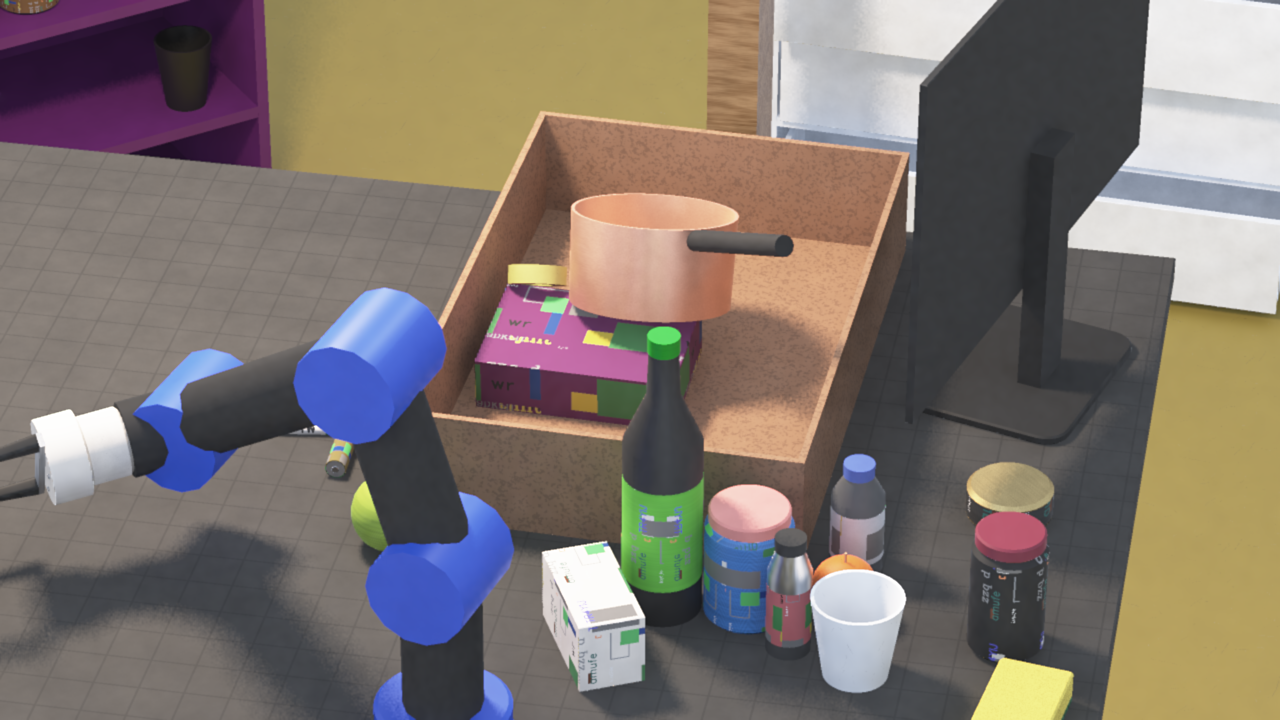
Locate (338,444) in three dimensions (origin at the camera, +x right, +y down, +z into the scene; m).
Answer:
(-0.298, 0.084, 4.468)

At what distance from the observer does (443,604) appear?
12.993 ft

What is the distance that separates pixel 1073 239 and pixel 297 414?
2.50 meters

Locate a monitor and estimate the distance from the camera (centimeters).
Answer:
[1014, 210], 444.5 centimeters

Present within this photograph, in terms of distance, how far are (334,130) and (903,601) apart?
9.122 ft

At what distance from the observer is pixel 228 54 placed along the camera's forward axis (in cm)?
640.5

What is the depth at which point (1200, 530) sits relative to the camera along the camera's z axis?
589.4 centimetres

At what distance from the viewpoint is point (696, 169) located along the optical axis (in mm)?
4819

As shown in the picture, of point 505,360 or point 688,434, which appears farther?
point 505,360

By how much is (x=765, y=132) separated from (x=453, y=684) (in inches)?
86.43

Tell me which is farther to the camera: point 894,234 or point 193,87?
point 193,87

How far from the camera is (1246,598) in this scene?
5767 mm

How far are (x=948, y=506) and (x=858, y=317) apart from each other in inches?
8.94

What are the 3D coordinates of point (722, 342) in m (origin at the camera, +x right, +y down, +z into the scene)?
(0.085, -0.018, 4.662)

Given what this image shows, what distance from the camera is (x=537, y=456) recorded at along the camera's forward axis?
432.9 cm

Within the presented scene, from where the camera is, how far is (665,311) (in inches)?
177.77

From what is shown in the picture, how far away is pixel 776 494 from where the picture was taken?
13.849ft

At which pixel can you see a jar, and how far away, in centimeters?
(1008, 587), 414.7 centimeters

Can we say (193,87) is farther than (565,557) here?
Yes
